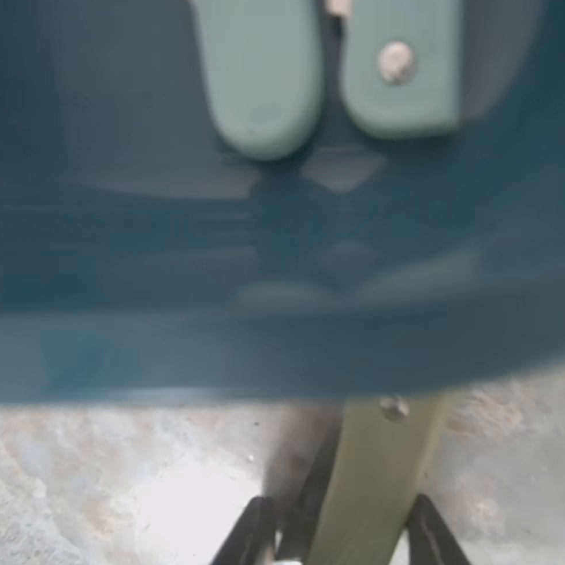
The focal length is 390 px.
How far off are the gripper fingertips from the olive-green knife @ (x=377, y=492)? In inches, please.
0.6 inches
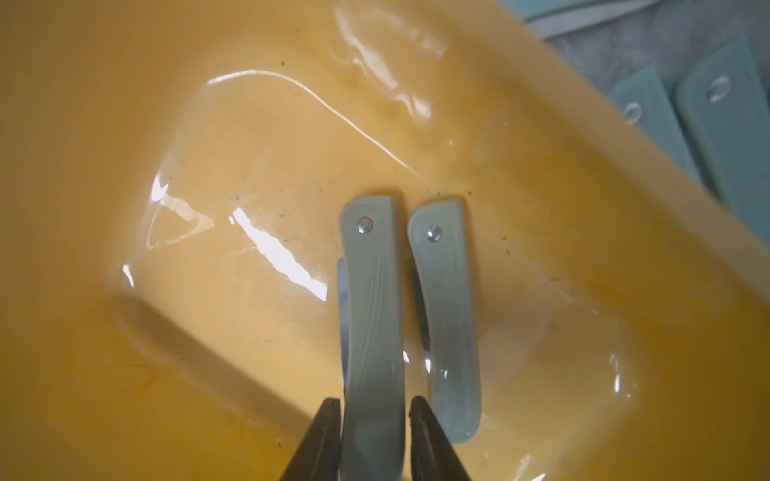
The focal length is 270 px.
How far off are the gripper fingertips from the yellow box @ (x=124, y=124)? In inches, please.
4.9 inches
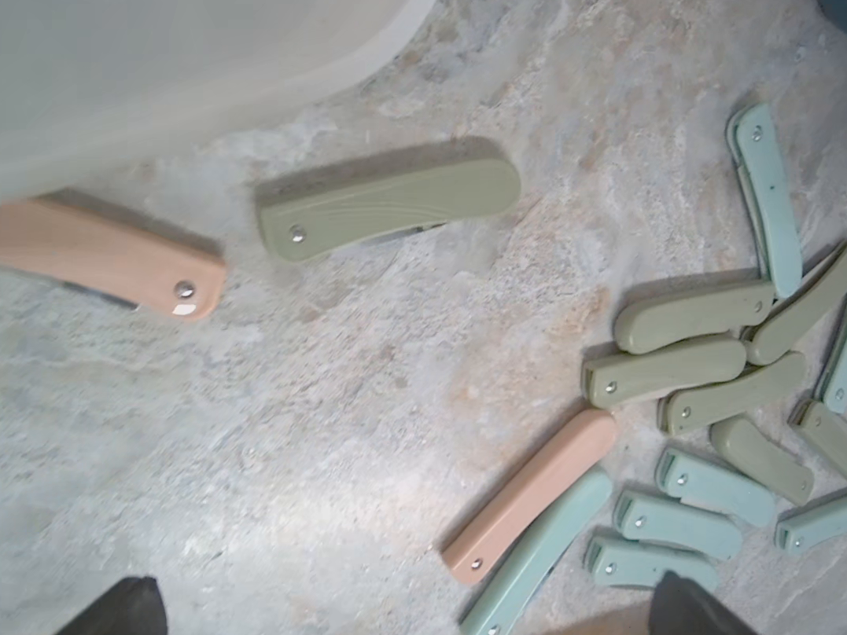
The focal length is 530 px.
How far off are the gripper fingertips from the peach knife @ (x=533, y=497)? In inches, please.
5.9 inches
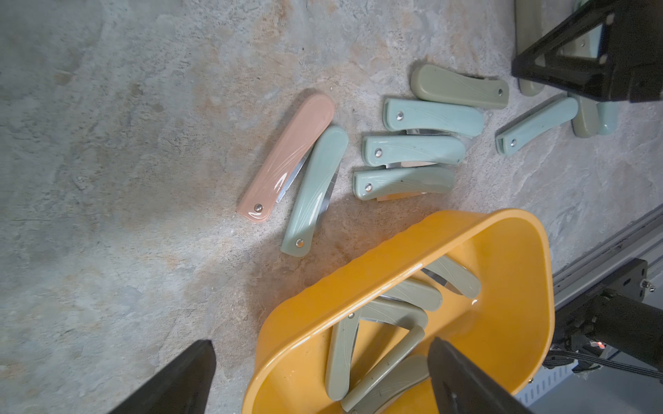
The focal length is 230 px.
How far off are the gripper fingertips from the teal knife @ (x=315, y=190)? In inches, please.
4.0 inches
